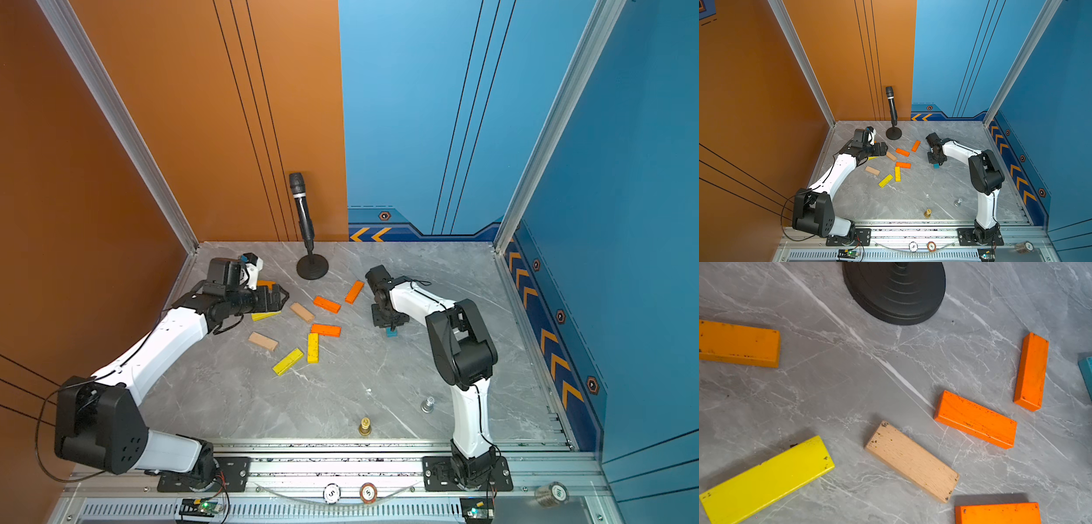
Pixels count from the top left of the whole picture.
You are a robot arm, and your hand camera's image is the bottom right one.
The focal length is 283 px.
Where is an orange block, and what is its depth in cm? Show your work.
Location: (713, 340)
Endpoints: (712, 360), (717, 323)
Size in the image = sqrt((717 - 712)**2 + (360 - 323)**2) = 37 px
Actual size ~ 3.0 cm
Depth = focal length * actual size / size in the image = 283 * 3.0 / 37 = 22.9 cm
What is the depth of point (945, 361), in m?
0.315
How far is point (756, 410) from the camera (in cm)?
23.9
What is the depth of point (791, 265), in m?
0.282
